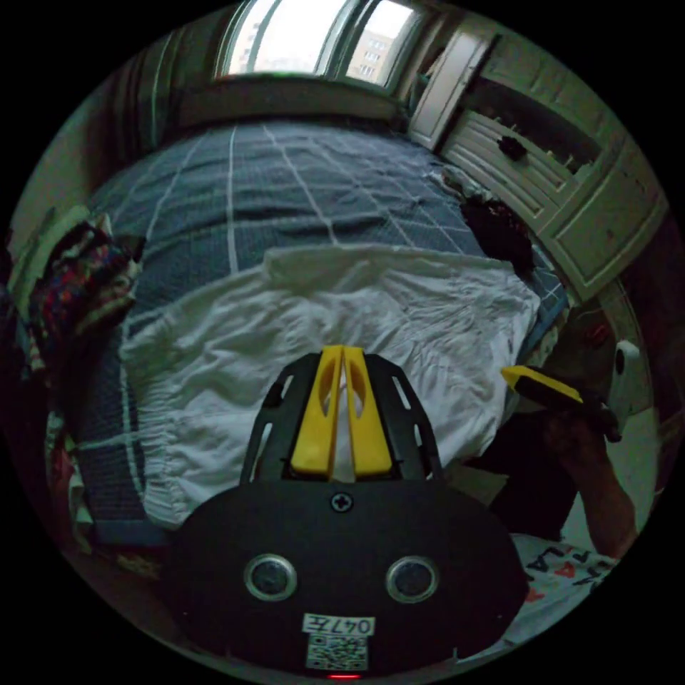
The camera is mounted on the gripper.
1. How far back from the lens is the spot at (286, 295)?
approximately 27.9 centimeters
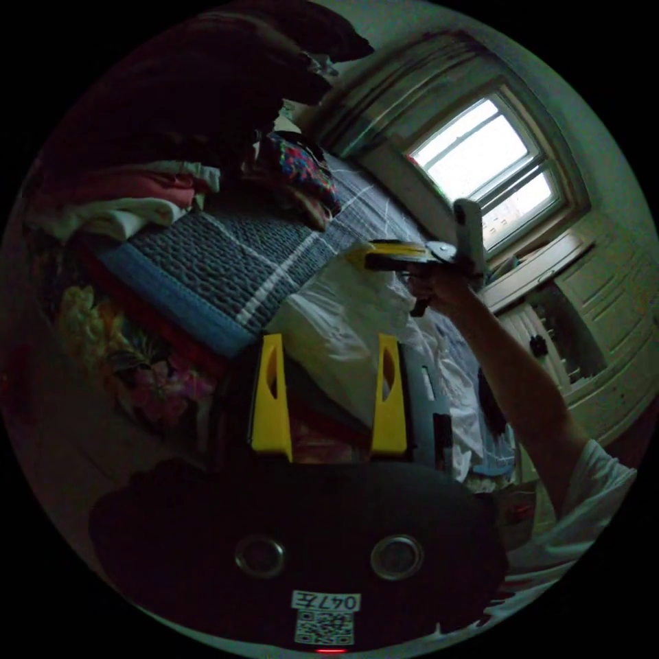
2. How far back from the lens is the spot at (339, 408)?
approximately 23.6 centimeters
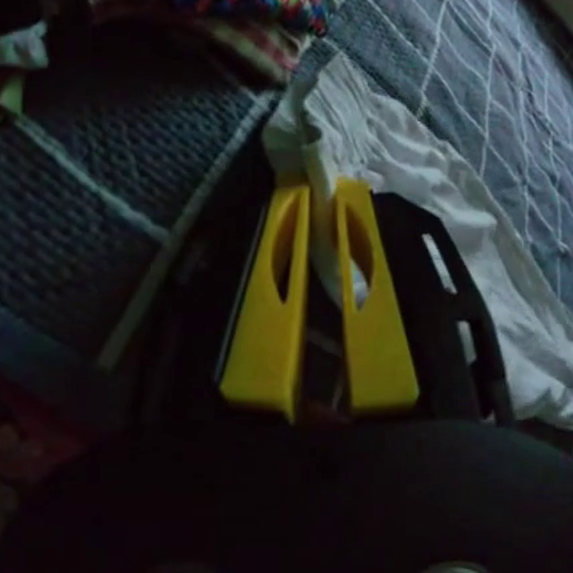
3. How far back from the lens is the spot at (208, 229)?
approximately 33.9 centimeters
